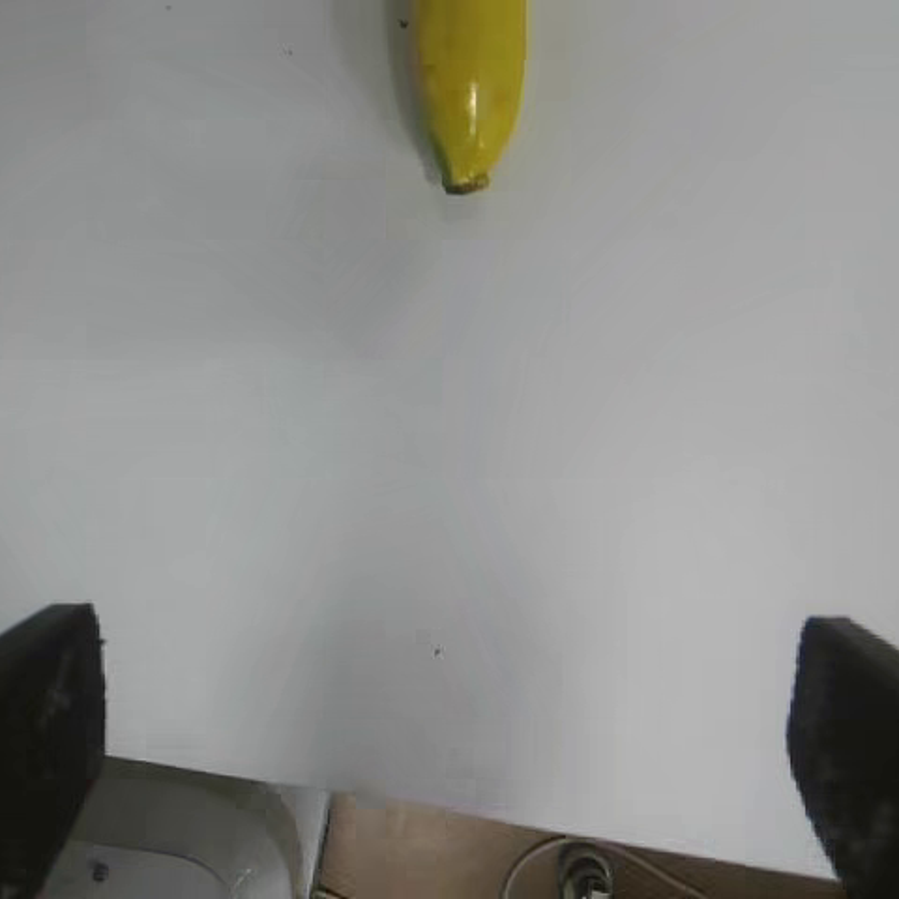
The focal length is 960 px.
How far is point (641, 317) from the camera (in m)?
0.319
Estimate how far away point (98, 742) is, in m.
0.119
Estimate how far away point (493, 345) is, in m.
0.319
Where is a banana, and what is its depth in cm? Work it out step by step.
Location: (469, 38)
Endpoints: (420, 97), (519, 97)
Span in the image = 519 - 420 = 99 px
Physical span ~ 3.0 cm
Distance = focal length * physical span / span in the image = 960 * 3.0 / 99 = 29.1 cm
